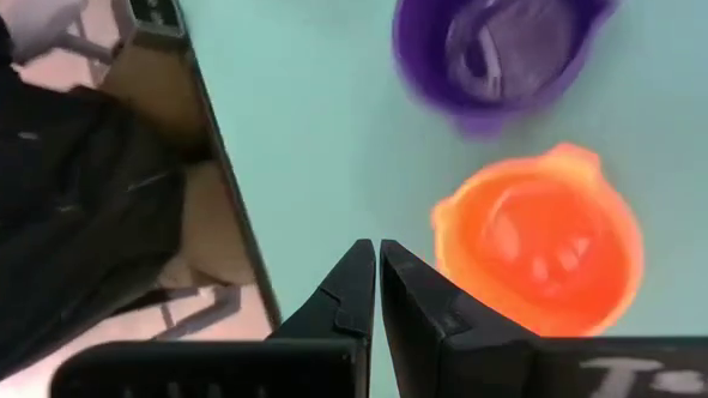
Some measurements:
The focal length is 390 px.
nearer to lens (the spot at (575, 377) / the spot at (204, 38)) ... The spot at (575, 377).
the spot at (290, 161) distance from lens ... 30.0 centimeters.
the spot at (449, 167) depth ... 23.4 centimeters.
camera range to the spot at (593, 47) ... 18.7 centimeters.
